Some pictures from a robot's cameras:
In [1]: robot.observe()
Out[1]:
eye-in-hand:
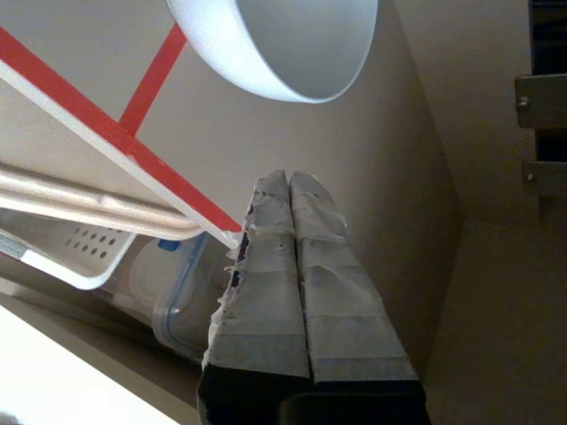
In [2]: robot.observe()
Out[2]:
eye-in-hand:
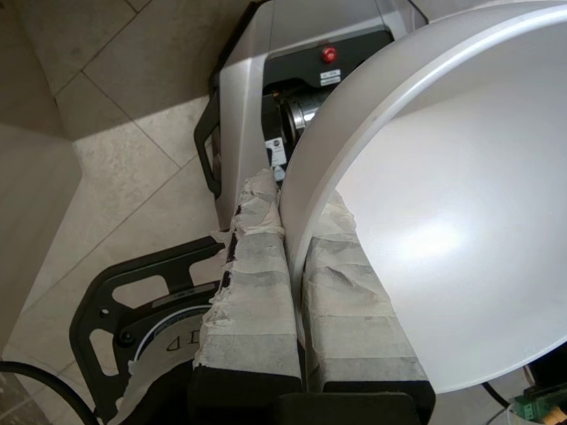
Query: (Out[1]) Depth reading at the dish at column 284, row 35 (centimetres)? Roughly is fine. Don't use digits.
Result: Twenty centimetres.
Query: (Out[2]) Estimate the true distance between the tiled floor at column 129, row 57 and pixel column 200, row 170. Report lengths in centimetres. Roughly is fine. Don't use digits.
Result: Thirty-two centimetres.
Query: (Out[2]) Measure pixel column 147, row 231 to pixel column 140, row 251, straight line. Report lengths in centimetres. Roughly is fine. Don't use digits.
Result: Six centimetres.
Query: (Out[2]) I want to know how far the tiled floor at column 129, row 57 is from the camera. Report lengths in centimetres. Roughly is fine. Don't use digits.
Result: Ninety-five centimetres.
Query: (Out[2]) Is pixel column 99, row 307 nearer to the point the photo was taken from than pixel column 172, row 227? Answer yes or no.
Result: Yes.
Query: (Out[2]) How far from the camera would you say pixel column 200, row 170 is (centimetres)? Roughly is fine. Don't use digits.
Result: One hundred ten centimetres.
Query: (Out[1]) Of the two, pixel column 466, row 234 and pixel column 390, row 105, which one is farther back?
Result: Pixel column 466, row 234.
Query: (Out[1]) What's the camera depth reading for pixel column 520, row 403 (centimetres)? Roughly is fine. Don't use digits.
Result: Fifty-three centimetres.
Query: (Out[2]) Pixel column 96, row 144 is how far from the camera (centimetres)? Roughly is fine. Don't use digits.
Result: One hundred one centimetres.
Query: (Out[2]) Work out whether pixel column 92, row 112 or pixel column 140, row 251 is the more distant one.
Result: Pixel column 140, row 251.
